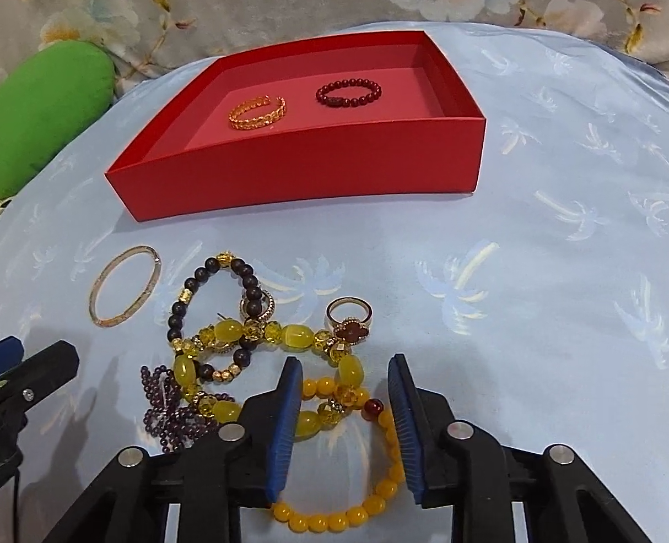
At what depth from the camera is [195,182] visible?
194 millimetres

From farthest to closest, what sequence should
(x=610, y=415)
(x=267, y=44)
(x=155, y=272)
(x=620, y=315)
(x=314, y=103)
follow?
1. (x=267, y=44)
2. (x=314, y=103)
3. (x=155, y=272)
4. (x=620, y=315)
5. (x=610, y=415)

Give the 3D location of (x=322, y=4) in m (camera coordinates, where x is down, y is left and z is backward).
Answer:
(-0.420, 0.024, -0.416)

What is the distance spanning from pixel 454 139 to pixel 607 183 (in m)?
0.136

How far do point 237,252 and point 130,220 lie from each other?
11.7 centimetres

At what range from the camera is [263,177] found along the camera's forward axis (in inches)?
7.48

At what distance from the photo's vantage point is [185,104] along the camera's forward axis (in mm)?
280

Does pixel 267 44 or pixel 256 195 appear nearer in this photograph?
pixel 256 195

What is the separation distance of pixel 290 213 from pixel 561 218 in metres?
0.161

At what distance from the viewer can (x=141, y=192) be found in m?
0.201

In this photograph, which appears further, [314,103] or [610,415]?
[314,103]

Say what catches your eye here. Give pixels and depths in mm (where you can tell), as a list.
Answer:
- orange bead bracelet (338,519)
- dark red bead ring (349,94)
- green cushion (41,116)
- red box (301,171): 185 mm
- thin gold bangle (125,284)
- gold cuff (256,112): 307 mm

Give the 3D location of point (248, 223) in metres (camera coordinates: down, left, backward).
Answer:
(-0.029, 0.051, -0.199)

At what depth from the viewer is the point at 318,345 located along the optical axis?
142mm

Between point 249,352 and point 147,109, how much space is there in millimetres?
417

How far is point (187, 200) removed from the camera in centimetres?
20.6

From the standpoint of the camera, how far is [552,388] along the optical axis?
11.4 centimetres

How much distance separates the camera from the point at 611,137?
0.217 metres
